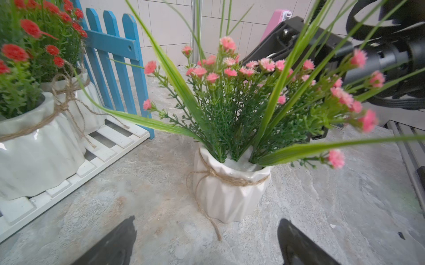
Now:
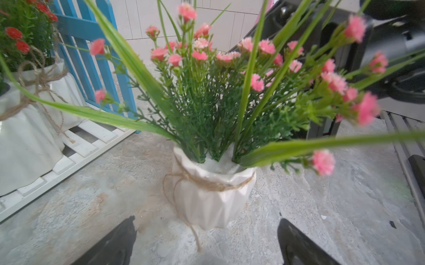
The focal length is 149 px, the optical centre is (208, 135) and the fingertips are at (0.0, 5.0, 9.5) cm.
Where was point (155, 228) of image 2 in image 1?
[172, 231]
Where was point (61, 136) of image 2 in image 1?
[83, 141]
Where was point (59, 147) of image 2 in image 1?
[82, 152]
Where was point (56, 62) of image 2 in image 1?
[82, 73]
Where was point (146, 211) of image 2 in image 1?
[163, 215]
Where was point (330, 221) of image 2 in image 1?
[339, 230]
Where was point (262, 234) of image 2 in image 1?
[274, 240]
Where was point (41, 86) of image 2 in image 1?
[69, 95]
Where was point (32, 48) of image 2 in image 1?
[64, 61]
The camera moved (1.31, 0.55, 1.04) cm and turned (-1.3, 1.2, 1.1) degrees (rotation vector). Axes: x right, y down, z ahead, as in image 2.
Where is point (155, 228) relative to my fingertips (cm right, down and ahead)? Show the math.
Match in image 1: (172, 231)
Lens distortion: small
With the camera's turn undone = (172, 231) rotated by (1.3, -1.2, -1.1) degrees = (171, 227)
Shift in x = 171 − 155 = 16 px
Pixels from centre = 171 − 208 = -37 px
Depth = (focal length × move right − pixels from centre × move ahead) ÷ shift = (149 × 1.31 − (-37) × 1.04) ÷ 16 = (195.19 − (-38.48)) ÷ 16 = 233.67 ÷ 16 = 14.6 cm
Right of the camera ≈ -5.1 cm
Down from the camera ≈ 8.5 cm
Offset = (right, down, depth) − fingertips = (-5.1, 8.5, 14.6) − (0.0, 5.0, 9.5) = (-5.1, 3.5, 5.1) cm
Between the fingers? no
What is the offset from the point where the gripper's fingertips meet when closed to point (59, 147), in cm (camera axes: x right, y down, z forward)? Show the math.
Match in image 1: (82, 152)
Lens distortion: small
With the camera's turn undone = (82, 152) rotated by (1.3, -1.2, -1.1) degrees = (77, 151)
Shift in x = 77 − 59 = 18 px
Pixels from centre = 77 − 208 = -131 px
Depth = (focal length × move right − pixels from centre × move ahead) ÷ shift = (149 × 1.31 − (-131) × 1.04) ÷ 18 = (195.19 − (-136.24)) ÷ 18 = 331.43 ÷ 18 = 18.4 cm
Right of the camera ≈ -18.4 cm
Down from the camera ≈ 1.3 cm
Offset = (right, down, depth) − fingertips = (-18.4, 1.3, 18.4) − (0.0, 5.0, 9.5) = (-18.4, -3.7, 8.9) cm
Between the fingers? no
